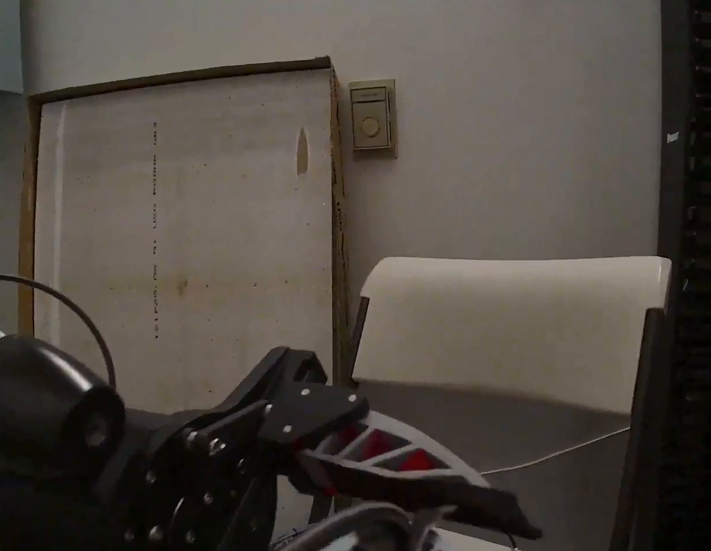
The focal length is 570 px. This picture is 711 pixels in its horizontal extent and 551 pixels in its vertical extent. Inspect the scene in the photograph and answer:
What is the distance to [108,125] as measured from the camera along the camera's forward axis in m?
1.10

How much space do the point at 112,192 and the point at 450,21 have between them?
27.44 inches

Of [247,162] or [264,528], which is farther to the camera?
[247,162]

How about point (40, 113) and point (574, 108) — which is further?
point (40, 113)

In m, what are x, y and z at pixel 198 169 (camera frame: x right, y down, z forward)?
(-0.285, -0.197, 1.065)

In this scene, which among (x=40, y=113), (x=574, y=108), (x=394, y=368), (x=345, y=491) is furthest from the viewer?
(x=40, y=113)

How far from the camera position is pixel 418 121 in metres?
1.09

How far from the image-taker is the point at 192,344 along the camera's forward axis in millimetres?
1046

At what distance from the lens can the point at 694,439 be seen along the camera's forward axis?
0.92 m

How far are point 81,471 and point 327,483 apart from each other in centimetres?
7.3

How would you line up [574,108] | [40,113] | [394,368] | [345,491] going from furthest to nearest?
1. [40,113]
2. [574,108]
3. [394,368]
4. [345,491]

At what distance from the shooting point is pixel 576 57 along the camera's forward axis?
1.03 m

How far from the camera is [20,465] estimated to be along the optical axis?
0.14m

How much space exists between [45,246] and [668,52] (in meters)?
1.20

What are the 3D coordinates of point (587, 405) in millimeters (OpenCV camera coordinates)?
(309, 164, 715)

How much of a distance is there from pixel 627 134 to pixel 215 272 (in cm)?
79.5

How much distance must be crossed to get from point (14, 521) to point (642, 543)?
1.15 meters

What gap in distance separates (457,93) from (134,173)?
0.61 m

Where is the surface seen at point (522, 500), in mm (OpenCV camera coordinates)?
(352, 465, 1115)

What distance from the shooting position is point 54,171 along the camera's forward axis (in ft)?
3.68

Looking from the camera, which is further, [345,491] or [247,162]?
[247,162]

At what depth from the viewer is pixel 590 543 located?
108.7cm

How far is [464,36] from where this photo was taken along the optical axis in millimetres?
1062
